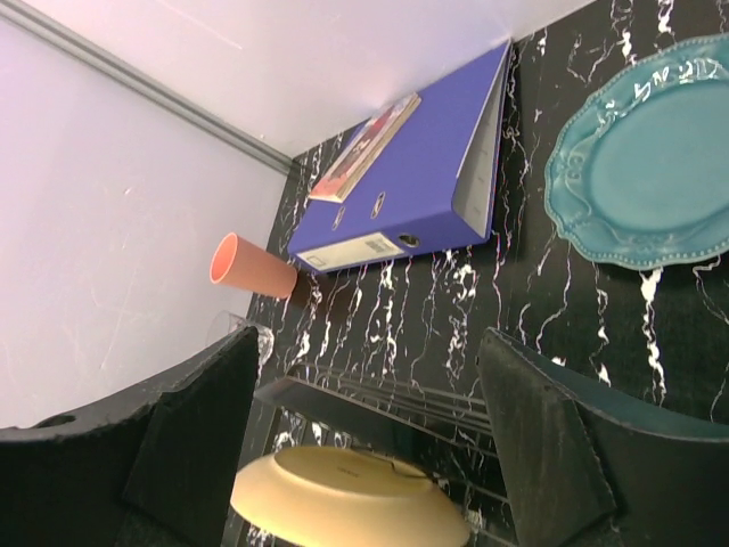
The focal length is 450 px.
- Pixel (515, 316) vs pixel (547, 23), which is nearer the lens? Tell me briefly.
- Looks like pixel (515, 316).
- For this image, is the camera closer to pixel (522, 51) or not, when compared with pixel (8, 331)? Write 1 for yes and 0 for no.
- 1
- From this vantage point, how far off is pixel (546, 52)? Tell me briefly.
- Somewhere near 52.3 cm.
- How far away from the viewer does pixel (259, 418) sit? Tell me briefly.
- 72.2 cm.
